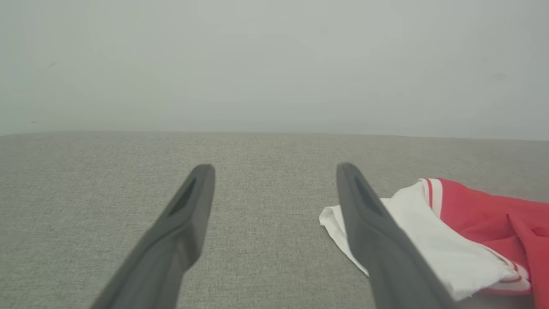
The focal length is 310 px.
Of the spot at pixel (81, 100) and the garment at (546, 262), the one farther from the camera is the spot at pixel (81, 100).
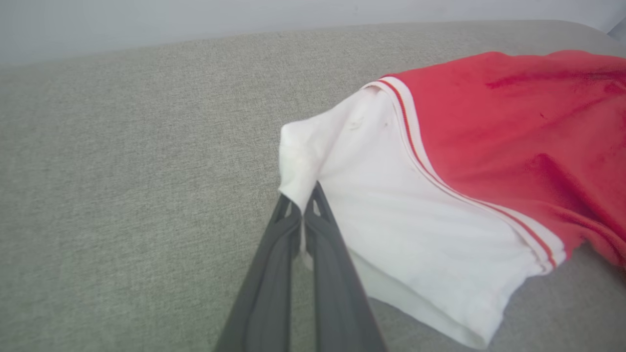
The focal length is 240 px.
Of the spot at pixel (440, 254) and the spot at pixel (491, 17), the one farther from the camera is the spot at pixel (491, 17).
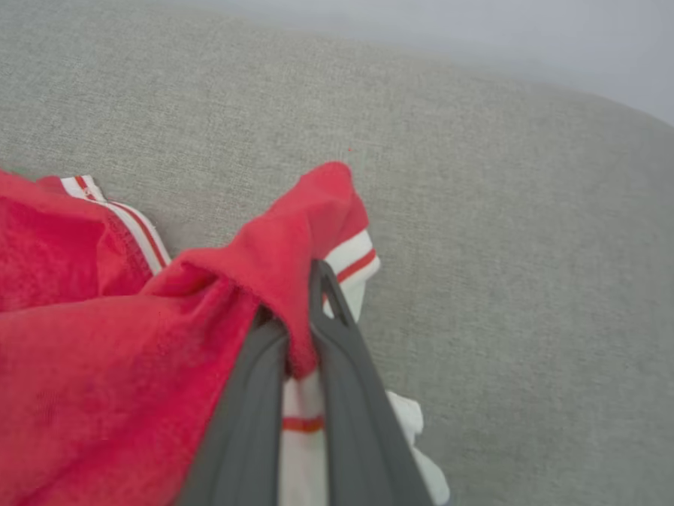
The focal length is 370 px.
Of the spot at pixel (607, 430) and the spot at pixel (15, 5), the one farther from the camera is the spot at pixel (15, 5).
